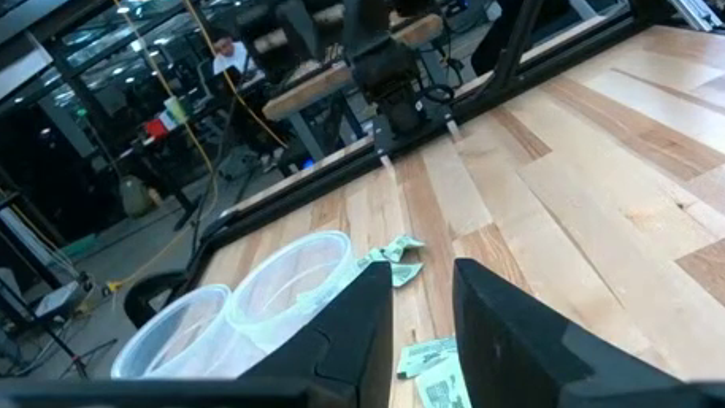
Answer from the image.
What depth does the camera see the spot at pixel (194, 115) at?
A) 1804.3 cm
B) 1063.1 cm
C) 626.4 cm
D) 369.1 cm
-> D)
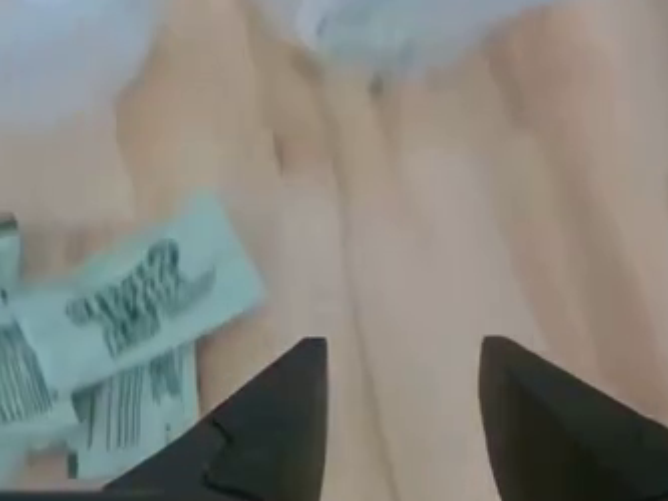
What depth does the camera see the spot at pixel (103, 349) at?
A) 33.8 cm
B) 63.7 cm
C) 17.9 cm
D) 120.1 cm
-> C)
